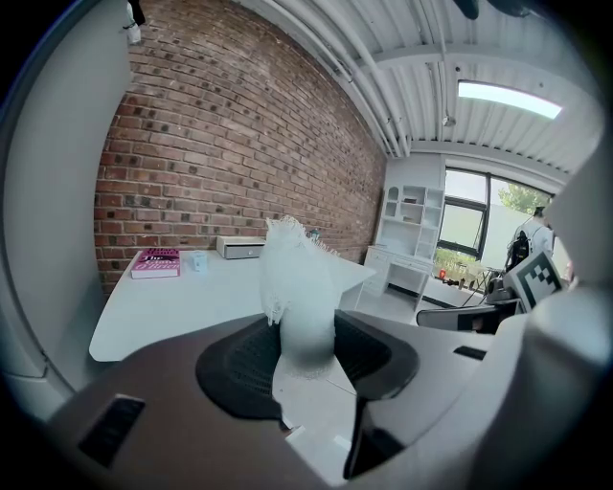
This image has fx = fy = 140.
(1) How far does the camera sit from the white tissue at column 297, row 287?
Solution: 3.1 inches
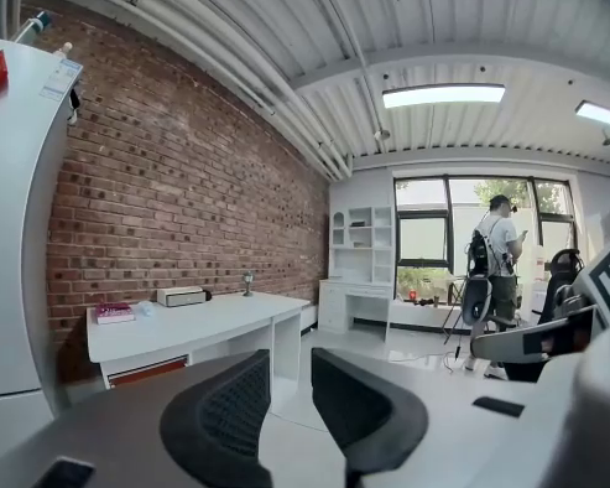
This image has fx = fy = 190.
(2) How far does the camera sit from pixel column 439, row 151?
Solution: 104.9 inches
